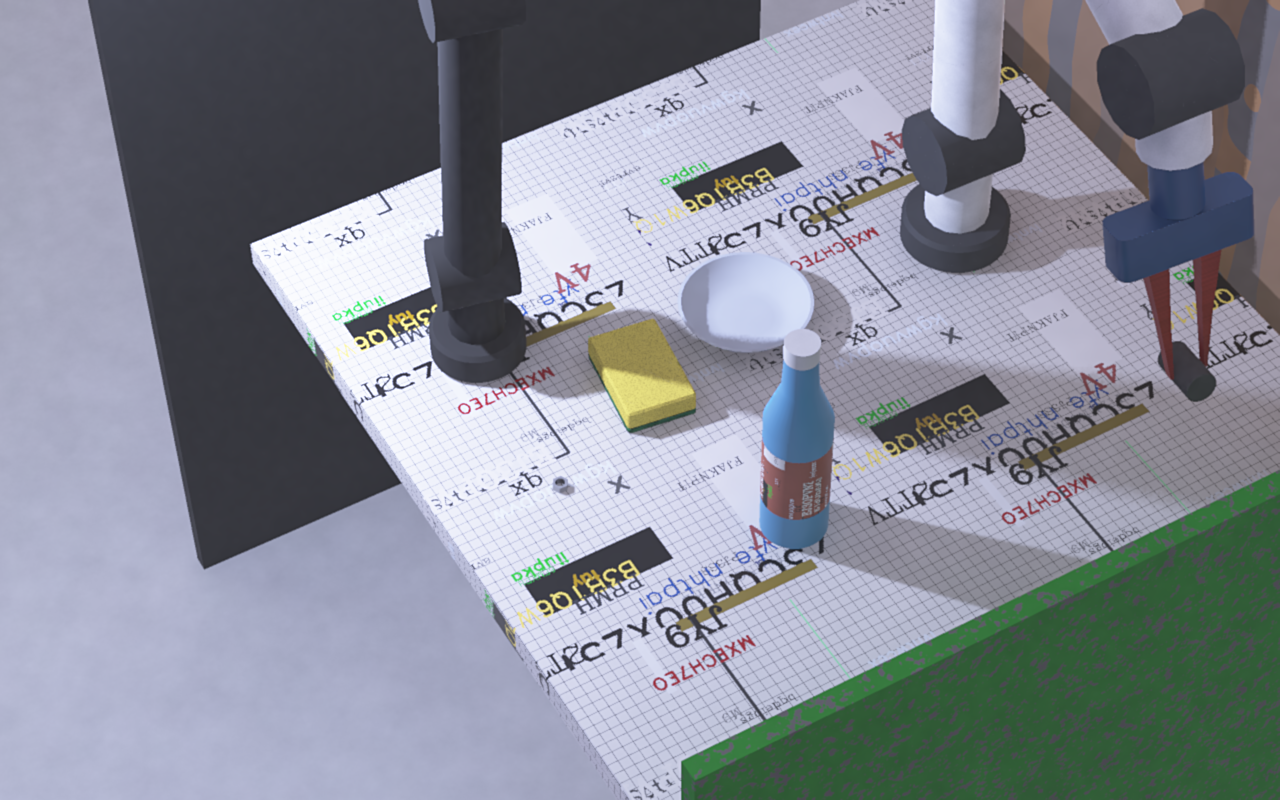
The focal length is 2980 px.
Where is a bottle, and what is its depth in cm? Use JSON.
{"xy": [797, 449], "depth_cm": 245.2}
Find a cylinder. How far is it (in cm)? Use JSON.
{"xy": [1190, 373], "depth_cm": 245.9}
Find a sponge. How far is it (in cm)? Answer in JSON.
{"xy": [641, 375], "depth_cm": 264.9}
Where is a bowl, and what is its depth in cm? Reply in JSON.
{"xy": [745, 301], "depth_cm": 273.7}
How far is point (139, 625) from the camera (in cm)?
358.2
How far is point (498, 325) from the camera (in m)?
2.660
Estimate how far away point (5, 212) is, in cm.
404.2
